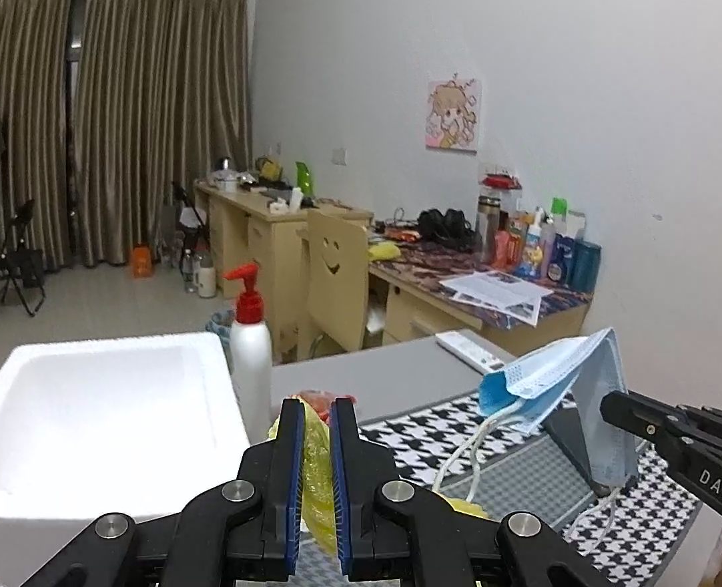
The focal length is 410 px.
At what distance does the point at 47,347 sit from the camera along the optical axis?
0.810ft

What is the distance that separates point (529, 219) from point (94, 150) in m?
3.377

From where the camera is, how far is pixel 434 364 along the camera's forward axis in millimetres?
640

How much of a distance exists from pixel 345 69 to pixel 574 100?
4.844 ft

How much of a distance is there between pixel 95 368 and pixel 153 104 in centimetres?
361.5

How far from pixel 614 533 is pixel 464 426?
238mm

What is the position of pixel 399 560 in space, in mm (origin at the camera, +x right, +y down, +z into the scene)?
(9, 50, 66)

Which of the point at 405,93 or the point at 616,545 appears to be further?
the point at 405,93

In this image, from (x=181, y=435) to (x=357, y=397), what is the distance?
0.903 feet

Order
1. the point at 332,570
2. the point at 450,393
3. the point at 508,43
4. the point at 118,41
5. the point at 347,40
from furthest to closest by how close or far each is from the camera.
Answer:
the point at 118,41
the point at 347,40
the point at 508,43
the point at 450,393
the point at 332,570

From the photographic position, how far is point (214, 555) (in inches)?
2.28

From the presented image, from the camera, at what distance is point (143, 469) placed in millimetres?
291

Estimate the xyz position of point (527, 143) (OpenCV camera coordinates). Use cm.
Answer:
(59.5, -52.1, 129.7)

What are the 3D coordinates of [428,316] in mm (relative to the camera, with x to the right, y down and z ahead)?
(170, 56, 1020)

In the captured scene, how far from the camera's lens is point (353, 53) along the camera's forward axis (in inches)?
81.71

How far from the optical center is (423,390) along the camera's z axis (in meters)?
0.563

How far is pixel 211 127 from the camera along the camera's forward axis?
339.7cm

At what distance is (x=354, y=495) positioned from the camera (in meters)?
0.079

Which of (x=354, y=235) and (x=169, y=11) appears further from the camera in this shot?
(x=169, y=11)

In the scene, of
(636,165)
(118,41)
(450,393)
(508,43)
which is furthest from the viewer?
(118,41)

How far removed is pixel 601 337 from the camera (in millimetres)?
200

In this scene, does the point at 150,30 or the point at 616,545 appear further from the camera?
the point at 150,30

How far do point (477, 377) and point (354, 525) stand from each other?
0.577m
